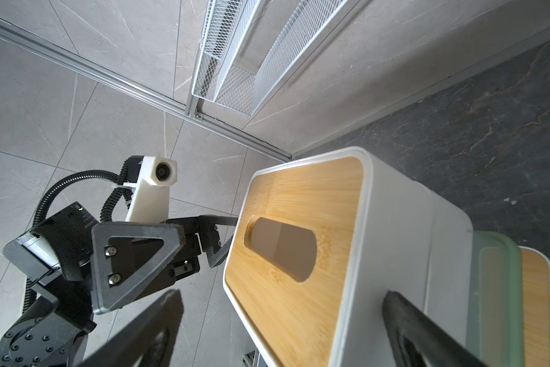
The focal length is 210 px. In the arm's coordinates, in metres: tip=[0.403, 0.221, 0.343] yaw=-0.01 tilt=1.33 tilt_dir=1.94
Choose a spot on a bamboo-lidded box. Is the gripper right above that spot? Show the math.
Bamboo-lidded box: pixel (344, 232)
Where the gripper would land: (317, 305)
Offset right in the picture ≈ 0.025 m
Offset up in the picture ≈ 0.026 m
Picture right, in the arm's axes = (cos(yaw), sin(yaw)) = (cos(-0.01), sin(-0.01)) = (1.000, -0.010)
Picture up, in the arm's axes = (-sin(yaw), cos(yaw)) = (0.010, 1.000)
Move = offset right × picture right + offset up × picture up = 0.025 × (1.000, -0.010) + 0.026 × (0.010, 1.000) = (0.025, 0.026) m
New position = tip + move = (0.403, 0.221) + (0.025, 0.026) = (0.428, 0.247) m
Length of the move = √(0.025² + 0.026²) = 0.036 m
Lined up (within 0.02 m)? 0.036 ≥ 0.02, so no
